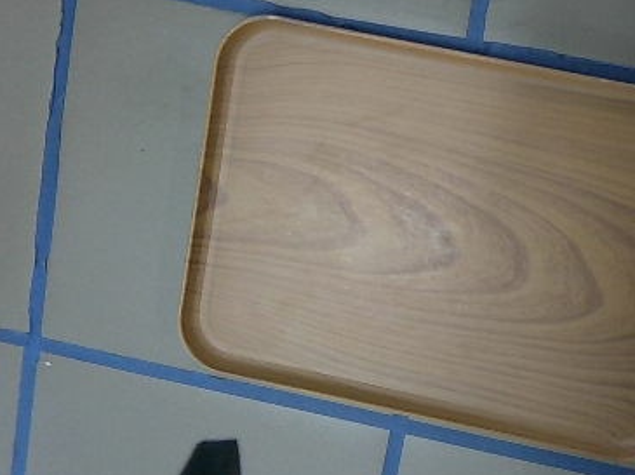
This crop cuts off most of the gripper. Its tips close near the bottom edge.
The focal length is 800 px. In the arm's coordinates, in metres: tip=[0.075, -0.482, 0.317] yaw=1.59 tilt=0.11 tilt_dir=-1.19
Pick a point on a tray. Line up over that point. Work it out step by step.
Tray: at (458, 239)
Where the gripper would land: (495, 187)
Gap right in the picture ≈ -0.022 m
Gap up in the picture ≈ -0.032 m
Picture right, in the arm's axes = (cos(yaw), sin(yaw)) = (cos(1.59), sin(1.59)) = (-0.019, 1.000)
Picture up, in the arm's axes = (-sin(yaw), cos(yaw)) = (-1.000, -0.019)
Move = gap right · picture right + gap up · picture up = -0.022 · (-0.019, 1.000) + (-0.032) · (-1.000, -0.019) = (0.032, -0.021) m
New position = tip + move = (0.075, -0.482) + (0.032, -0.021) = (0.107, -0.503) m
Distance to move = √(0.032² + (-0.021)²) = 0.038 m
Lined up before the move (within 0.02 m)? 0.038 ≥ 0.02, so no
